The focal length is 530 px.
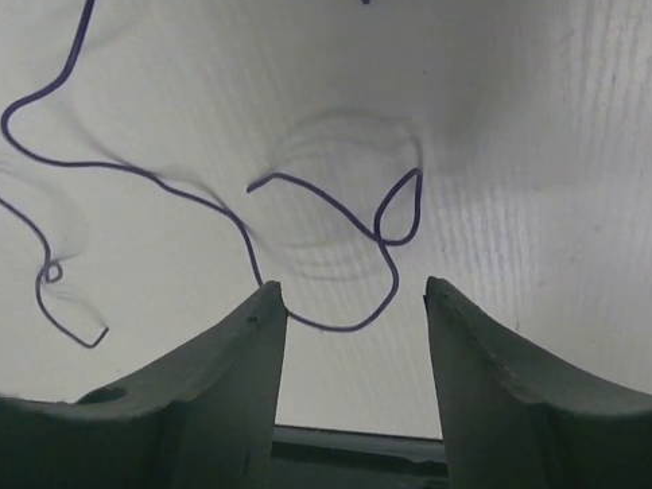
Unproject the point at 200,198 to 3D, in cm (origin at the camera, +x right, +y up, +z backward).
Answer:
(-4.4, 1.6, -18.8)

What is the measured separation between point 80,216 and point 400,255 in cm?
12.7

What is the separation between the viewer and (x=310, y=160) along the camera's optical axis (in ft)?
0.54

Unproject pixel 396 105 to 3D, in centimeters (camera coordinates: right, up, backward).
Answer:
(2.0, 3.8, -14.3)

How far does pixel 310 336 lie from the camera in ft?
0.75

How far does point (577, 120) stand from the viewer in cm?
13.2

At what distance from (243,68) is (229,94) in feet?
0.04

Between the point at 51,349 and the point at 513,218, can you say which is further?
the point at 51,349

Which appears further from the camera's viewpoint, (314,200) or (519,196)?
(314,200)

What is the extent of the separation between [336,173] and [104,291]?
0.453ft

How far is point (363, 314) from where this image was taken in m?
0.21

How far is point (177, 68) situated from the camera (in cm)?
15.4

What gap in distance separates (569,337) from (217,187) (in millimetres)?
138

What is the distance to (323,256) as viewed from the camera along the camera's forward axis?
19.3 cm

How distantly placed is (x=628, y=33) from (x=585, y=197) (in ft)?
0.16

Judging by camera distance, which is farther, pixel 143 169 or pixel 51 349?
pixel 51 349

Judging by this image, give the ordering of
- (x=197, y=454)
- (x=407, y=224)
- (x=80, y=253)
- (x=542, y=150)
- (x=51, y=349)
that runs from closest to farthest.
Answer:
(x=197, y=454) → (x=542, y=150) → (x=407, y=224) → (x=80, y=253) → (x=51, y=349)

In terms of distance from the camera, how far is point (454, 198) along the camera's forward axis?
0.523 feet

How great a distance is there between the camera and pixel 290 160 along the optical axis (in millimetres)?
166

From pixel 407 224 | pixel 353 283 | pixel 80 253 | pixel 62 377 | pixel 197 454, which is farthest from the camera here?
pixel 62 377

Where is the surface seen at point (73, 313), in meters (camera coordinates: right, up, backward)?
(-0.123, -0.034, -0.266)

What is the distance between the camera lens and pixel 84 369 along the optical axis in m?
0.31

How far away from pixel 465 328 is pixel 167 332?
186mm
